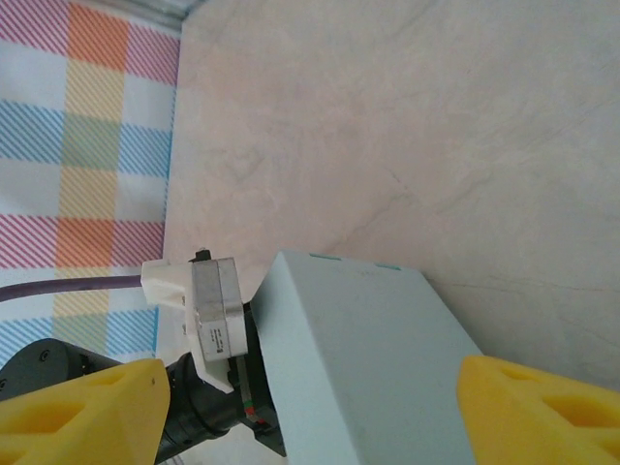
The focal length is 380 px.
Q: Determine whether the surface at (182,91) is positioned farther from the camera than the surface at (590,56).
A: yep
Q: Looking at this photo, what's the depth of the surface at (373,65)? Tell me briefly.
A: That's 293 millimetres.
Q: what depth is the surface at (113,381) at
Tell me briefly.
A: 79 millimetres from the camera.
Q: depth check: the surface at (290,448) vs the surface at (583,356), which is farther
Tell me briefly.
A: I think the surface at (583,356).
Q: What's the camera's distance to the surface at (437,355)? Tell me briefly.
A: Approximately 171 millimetres.
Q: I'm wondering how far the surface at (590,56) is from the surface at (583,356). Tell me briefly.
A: It's about 144 millimetres.
